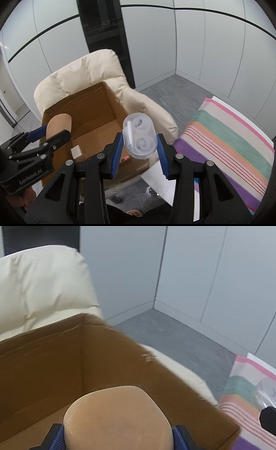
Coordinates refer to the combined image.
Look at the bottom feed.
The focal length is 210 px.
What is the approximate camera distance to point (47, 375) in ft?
1.177

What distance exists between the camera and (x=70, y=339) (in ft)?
1.170

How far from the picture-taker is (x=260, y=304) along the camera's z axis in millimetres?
1192

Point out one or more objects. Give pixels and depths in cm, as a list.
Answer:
- open box [9,379]: 29.5 cm
- tan sponge [116,438]: 9.8 cm

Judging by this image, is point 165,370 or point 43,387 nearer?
point 165,370

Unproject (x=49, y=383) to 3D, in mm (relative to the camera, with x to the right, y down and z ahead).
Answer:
(-169, 85, 373)

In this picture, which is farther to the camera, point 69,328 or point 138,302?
point 138,302

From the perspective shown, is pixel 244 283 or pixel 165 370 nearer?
pixel 165 370

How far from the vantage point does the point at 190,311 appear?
1582mm

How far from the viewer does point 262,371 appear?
586 millimetres

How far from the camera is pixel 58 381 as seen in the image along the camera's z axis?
15.26 inches

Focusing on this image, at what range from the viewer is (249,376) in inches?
21.91

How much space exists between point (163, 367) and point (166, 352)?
1.073m

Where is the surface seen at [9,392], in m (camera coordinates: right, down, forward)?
(-0.220, 0.086, 0.305)

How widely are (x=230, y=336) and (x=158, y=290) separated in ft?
2.207

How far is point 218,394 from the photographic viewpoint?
1.107 metres

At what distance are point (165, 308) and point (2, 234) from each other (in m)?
1.334

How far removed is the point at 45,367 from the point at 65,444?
27.6 cm
